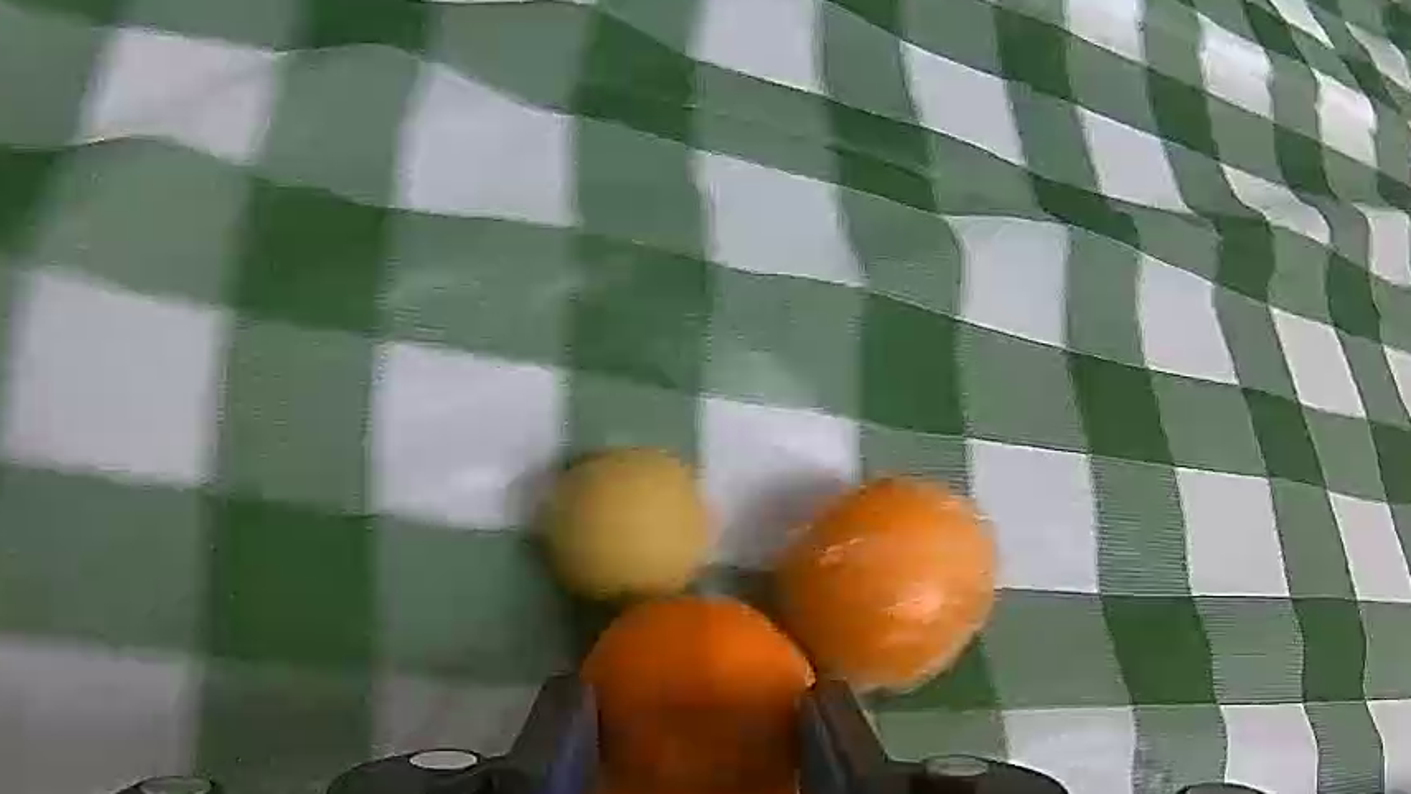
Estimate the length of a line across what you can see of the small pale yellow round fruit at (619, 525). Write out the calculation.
Physical size ≈ 2.8 cm
Edges: (541, 542), (709, 506)
Apparent size = √((709 − 541)² + (542 − 506)²) = 172 px
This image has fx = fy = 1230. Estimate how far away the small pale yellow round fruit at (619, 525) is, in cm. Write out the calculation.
Distance from the camera = focal length × physical size ÷ apparent size = 1230 × 2.8 ÷ 172 = 20.0 cm
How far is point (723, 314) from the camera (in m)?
0.237
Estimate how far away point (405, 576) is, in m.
0.187
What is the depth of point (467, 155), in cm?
22.6
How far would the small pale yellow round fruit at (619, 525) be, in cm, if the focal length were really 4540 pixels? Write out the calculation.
Distance from the camera = focal length × physical size ÷ apparent size = 4540 × 2.8 ÷ 172 = 73.9 cm
